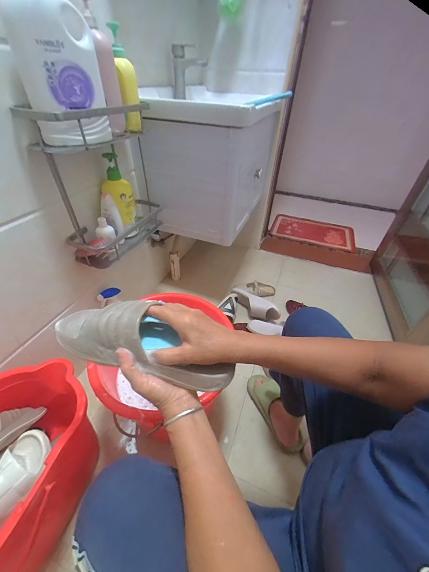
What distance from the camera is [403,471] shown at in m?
0.226

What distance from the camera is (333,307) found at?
1.273 metres

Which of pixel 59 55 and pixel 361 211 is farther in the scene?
pixel 361 211

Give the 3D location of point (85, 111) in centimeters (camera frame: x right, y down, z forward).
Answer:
(-27.3, -36.8, 49.4)

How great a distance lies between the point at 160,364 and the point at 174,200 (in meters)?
0.701

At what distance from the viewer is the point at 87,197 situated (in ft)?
2.358

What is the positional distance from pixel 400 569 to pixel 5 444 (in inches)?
27.70

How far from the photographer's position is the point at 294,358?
1.053ft

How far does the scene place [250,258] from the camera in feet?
4.629

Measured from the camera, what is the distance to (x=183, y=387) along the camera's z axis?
0.329 meters

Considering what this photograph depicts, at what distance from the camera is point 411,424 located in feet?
0.843

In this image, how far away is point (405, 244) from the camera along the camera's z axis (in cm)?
131.6

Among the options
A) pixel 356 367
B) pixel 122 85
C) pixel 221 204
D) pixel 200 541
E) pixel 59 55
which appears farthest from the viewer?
pixel 221 204

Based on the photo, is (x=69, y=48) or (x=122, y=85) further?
(x=122, y=85)

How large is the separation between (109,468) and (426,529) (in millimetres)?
335

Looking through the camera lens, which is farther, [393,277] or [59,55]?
[393,277]

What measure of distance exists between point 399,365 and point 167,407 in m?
0.309

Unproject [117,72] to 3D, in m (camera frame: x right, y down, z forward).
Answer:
(-0.245, -0.540, 0.592)

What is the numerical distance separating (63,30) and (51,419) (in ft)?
3.053

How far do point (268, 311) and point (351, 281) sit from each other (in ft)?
2.073

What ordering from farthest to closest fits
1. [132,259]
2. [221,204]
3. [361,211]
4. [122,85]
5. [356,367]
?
[361,211] > [132,259] > [221,204] > [122,85] > [356,367]

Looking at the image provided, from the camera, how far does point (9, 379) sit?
56.8 cm

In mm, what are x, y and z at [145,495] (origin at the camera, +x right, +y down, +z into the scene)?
(-84, 253, 283)
